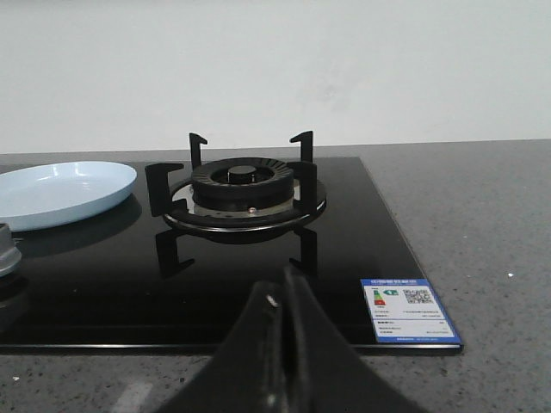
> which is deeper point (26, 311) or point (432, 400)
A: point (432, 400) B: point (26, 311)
B
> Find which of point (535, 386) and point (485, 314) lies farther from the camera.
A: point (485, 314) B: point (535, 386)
A
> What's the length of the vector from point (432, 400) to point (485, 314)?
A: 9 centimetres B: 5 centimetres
A
